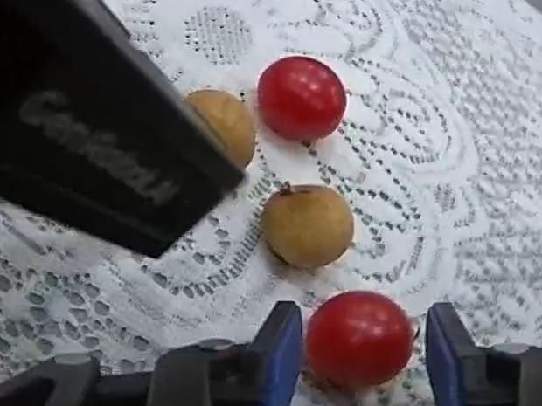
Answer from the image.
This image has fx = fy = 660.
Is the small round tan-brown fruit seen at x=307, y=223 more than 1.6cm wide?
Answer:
Yes.
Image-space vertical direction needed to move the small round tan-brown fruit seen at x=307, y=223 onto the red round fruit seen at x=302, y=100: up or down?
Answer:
Up.
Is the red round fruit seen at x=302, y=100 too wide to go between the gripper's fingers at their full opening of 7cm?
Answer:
No.
